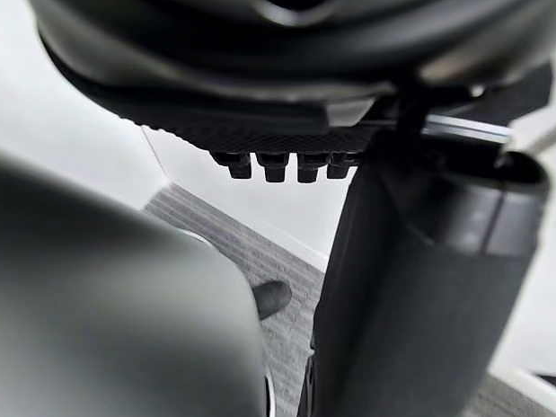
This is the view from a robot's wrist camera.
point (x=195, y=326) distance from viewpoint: 5.8 inches
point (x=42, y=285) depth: 4.5 inches
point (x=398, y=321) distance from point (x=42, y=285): 5.5 inches
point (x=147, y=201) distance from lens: 25.2 inches
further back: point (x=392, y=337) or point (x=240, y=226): point (x=240, y=226)
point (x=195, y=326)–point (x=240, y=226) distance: 19.3 inches
